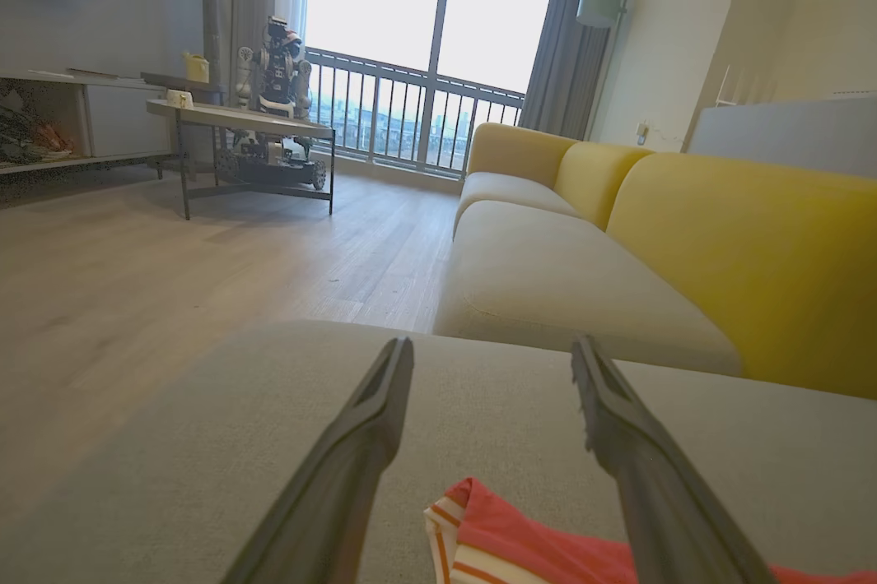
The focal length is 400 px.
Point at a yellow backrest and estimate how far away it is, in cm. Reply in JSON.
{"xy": [831, 264], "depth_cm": 65.8}
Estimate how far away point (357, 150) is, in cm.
377.7
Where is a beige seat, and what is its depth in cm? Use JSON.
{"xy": [545, 282], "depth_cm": 79.2}
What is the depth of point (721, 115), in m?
1.58
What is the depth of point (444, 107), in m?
3.65
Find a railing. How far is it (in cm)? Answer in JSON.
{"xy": [374, 109], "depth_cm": 363.4}
